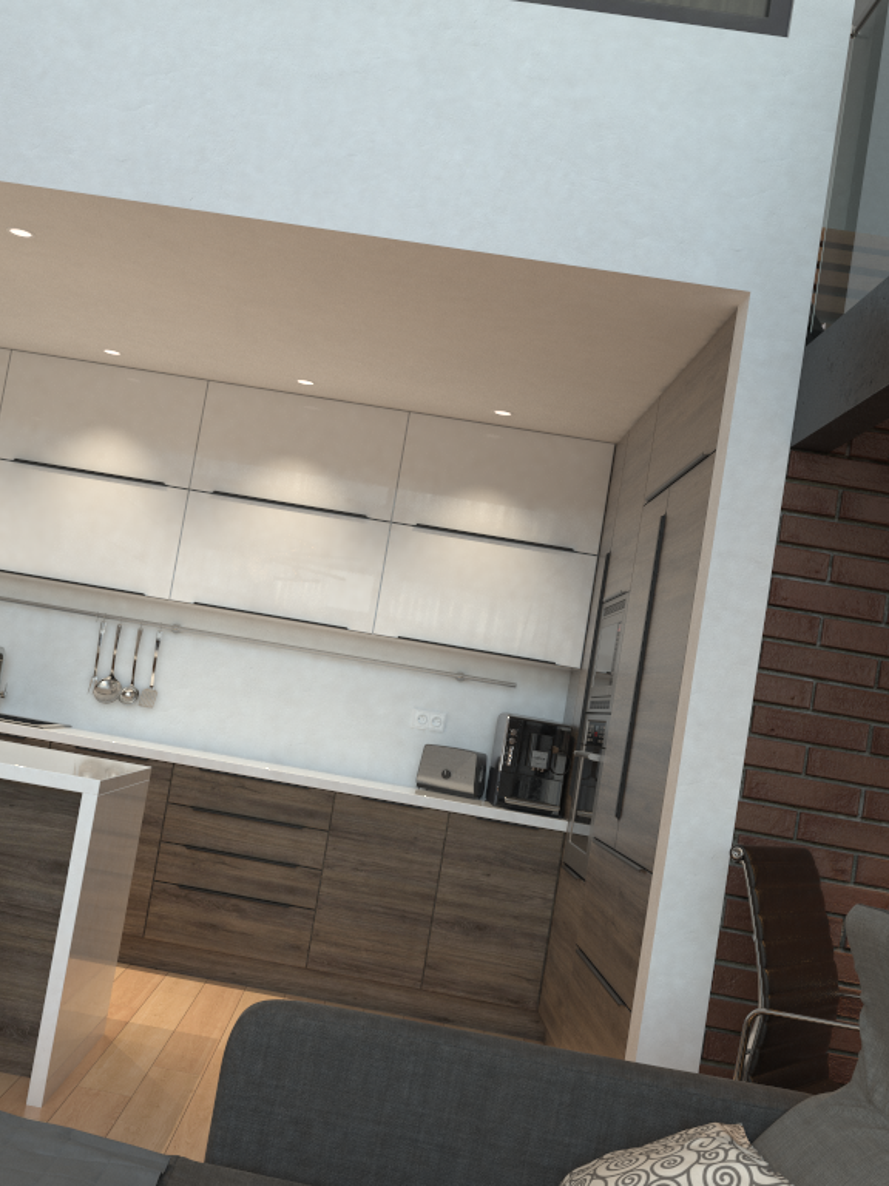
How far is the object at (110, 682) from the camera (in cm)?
599.3
